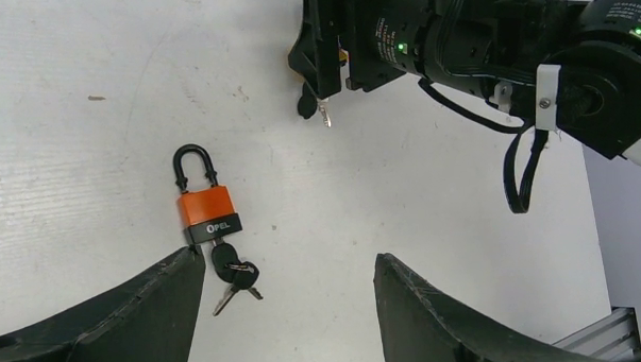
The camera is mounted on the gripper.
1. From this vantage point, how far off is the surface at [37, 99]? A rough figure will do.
34 centimeters.
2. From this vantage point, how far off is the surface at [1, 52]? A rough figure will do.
33 centimeters.
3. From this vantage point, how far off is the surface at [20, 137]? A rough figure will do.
33 centimeters.
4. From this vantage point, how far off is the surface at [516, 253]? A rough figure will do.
62 centimeters.
